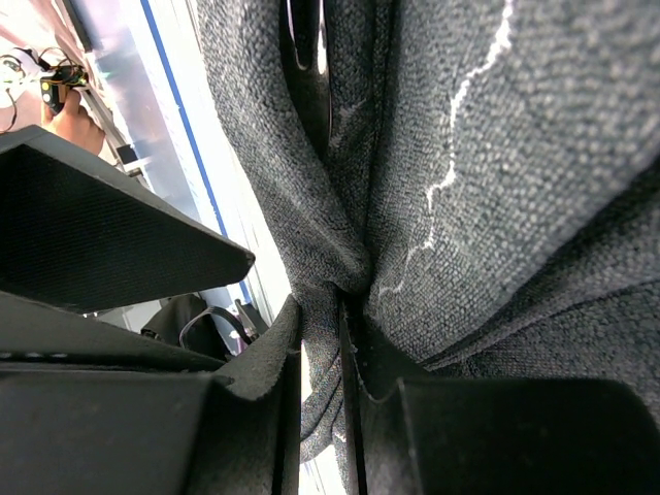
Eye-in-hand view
[request] How far does the point at (429, 326) lie from the point of view of this shot? Use a full sentence.
[reply] The range from the camera to the point at (429, 326) is 9.4 cm.
[request] What depth does the camera see the point at (240, 184) at? Use a full sentence.
[reply] Measured from the camera, the point at (240, 184) is 21.6 cm away.
[request] From where this photo was taken, how far away is the point at (31, 425)? Use a full sentence.
[reply] In camera coordinates, the point at (31, 425) has a depth of 3.1 cm.
[request] What's the range from the camera to the point at (165, 110)? Use a full sentence.
[reply] The point at (165, 110) is at a depth of 29.0 cm.
[request] Depth of the point at (498, 297) from the viewer? Use a full sentence.
[reply] Seen from the camera, the point at (498, 297) lies at a depth of 7.1 cm.
[request] Can you tell how far the point at (263, 143) is from the camera? Use a full sentence.
[reply] The point at (263, 143) has a depth from the camera of 9.7 cm.
